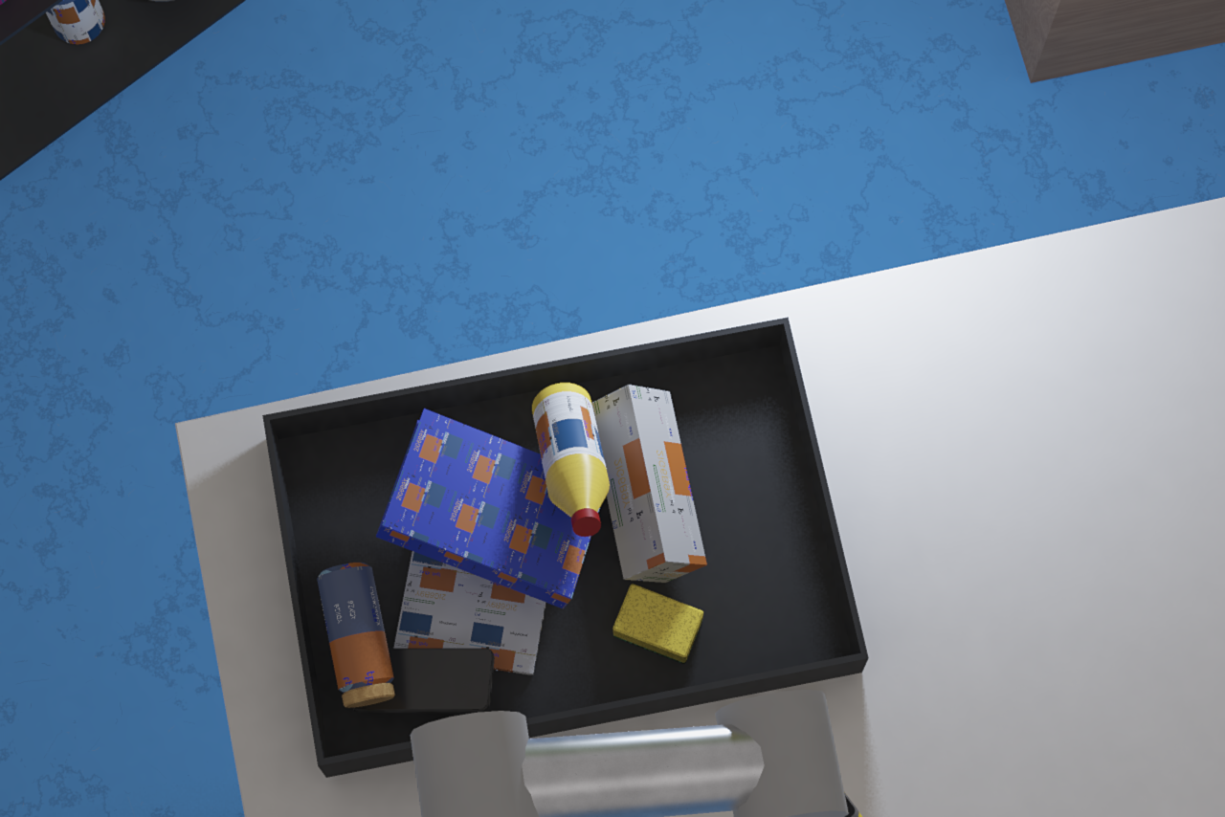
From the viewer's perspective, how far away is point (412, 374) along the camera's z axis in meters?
2.729

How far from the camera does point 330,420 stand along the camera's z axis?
8.778 ft

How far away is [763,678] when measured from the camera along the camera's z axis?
2538 millimetres

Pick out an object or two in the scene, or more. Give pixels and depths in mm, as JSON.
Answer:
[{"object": "book", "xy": [482, 511], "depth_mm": 2566}, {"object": "box", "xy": [648, 485], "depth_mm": 2585}]

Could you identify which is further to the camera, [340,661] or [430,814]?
[340,661]

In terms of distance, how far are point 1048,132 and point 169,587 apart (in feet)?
4.802

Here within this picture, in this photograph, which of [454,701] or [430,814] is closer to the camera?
[430,814]

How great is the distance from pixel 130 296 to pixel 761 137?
3.179ft

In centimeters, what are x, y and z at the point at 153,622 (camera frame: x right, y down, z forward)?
(-64.7, 30.1, 333.4)

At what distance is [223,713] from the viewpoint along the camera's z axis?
329.2 cm

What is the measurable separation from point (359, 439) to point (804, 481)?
509 millimetres

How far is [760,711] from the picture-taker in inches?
78.75

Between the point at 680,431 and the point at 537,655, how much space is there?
30.6cm

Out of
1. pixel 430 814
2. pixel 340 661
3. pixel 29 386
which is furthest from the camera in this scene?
pixel 29 386

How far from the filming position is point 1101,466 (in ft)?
8.822

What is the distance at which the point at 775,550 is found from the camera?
8.717 ft

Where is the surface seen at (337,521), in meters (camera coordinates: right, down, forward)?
(-0.311, 0.128, 2.671)

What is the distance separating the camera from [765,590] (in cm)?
264.3
